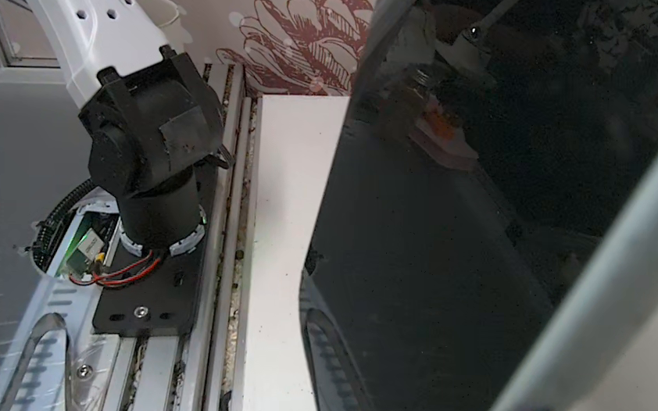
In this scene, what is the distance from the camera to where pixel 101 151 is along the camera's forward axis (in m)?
0.374

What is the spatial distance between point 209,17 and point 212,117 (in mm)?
341

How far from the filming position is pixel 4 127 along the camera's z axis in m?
0.587

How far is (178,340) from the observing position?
1.319ft

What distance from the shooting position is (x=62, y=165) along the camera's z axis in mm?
543

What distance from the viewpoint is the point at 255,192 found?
0.533 meters

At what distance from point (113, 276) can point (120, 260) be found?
1.7 centimetres

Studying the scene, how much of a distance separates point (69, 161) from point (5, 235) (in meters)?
0.102

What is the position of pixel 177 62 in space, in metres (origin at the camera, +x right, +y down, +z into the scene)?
(-0.104, -0.093, 0.382)

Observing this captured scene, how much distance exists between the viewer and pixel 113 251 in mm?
456

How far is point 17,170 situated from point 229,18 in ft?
0.983

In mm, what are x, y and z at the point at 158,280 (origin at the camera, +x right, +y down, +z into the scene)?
(-133, 56, 433)

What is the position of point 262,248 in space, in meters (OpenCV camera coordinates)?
(-0.056, 0.036, 0.476)

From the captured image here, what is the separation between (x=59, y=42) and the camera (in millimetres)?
360

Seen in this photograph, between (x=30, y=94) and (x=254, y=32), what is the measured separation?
10.52 inches

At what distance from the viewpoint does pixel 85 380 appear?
1.233 feet

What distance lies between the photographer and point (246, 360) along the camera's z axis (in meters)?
0.394
